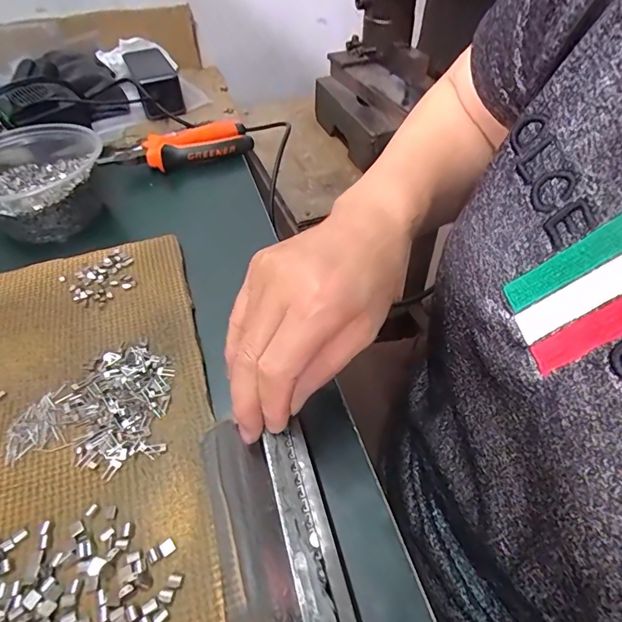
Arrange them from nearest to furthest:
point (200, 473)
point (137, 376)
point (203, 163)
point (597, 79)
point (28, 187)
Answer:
point (597, 79) < point (200, 473) < point (137, 376) < point (28, 187) < point (203, 163)

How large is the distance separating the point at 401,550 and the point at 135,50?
704 mm

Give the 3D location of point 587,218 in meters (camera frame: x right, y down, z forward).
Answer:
(0.105, -0.035, 0.164)

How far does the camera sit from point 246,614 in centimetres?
19.6

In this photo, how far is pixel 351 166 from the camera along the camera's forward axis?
515 mm

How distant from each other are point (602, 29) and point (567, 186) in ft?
0.200

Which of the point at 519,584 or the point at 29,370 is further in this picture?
the point at 29,370

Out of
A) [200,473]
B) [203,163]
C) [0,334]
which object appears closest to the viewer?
[200,473]

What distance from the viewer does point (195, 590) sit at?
204 mm

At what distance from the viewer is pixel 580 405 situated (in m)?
0.154

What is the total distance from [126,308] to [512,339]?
274mm

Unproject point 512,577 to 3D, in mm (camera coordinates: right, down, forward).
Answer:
(85, 113, 182)

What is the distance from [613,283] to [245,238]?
46.9 centimetres

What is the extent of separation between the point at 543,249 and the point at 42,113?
52.7 cm

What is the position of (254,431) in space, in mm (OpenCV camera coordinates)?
(-30, 65, 233)

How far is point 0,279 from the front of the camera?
361mm

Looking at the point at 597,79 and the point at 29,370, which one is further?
the point at 29,370

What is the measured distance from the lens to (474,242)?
203 mm

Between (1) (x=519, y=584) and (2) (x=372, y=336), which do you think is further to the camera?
(2) (x=372, y=336)

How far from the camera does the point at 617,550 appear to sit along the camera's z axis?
0.432 feet

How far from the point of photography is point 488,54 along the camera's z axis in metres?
0.275

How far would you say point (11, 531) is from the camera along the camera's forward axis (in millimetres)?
227

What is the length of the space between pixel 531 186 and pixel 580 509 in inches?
4.99
